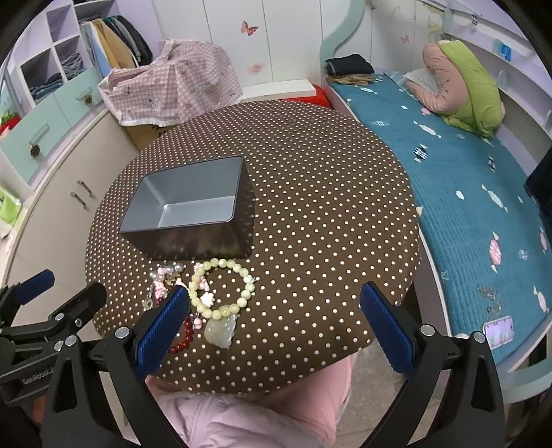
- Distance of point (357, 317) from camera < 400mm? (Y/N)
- Y
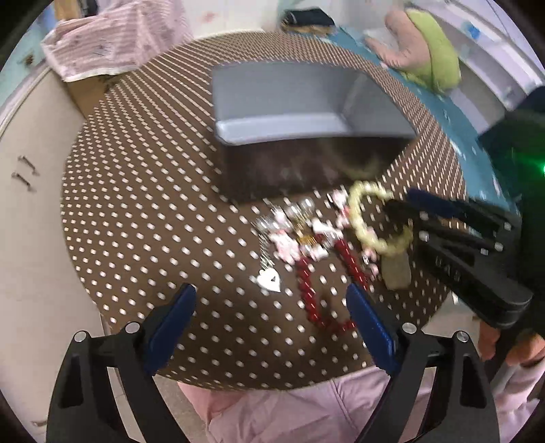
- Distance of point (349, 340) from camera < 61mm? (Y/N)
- N
